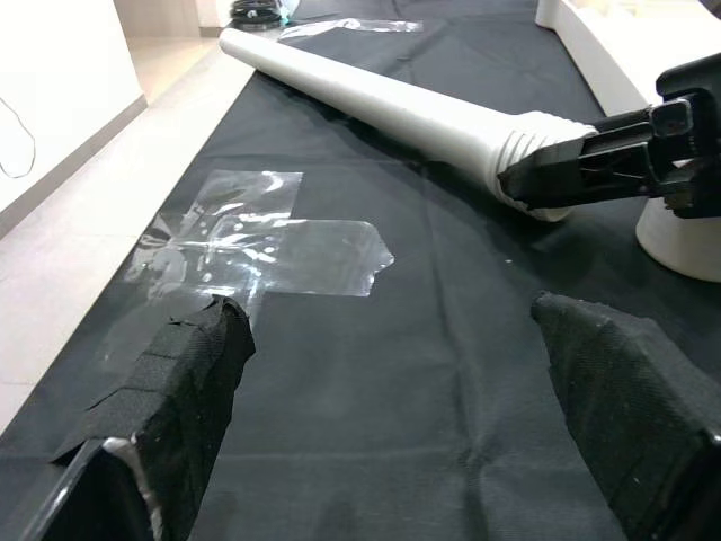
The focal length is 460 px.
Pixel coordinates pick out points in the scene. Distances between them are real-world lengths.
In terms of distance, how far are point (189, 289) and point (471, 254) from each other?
0.131 meters

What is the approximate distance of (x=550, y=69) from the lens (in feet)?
1.319

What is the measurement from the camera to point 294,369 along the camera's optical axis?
0.560 feet

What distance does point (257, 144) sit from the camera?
303mm

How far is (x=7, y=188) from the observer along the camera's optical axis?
1.444 metres

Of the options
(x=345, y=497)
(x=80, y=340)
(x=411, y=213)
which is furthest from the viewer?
(x=411, y=213)

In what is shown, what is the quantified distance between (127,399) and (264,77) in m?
0.389

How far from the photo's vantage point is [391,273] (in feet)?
0.683

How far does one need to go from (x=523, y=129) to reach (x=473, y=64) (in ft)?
0.737

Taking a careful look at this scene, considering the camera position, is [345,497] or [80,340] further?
[80,340]

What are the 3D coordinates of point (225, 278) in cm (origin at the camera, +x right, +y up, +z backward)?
(-6.3, -0.4, -21.0)

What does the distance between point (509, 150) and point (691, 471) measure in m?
0.186

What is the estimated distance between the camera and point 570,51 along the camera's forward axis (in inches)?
16.53

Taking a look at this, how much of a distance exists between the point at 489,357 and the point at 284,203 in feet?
0.462

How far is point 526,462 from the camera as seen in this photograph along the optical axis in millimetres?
139

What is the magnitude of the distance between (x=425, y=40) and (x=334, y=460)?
0.448m

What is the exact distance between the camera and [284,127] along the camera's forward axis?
32.1cm

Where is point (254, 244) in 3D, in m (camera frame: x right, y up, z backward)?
(-0.055, 0.013, -0.228)

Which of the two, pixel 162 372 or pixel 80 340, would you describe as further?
pixel 80 340

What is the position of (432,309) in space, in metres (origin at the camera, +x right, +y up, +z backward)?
(0.028, -0.016, -0.191)

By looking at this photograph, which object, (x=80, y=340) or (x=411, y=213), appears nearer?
(x=80, y=340)

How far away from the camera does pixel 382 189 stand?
259 mm

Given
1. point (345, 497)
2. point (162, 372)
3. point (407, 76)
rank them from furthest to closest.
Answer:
point (407, 76) → point (345, 497) → point (162, 372)
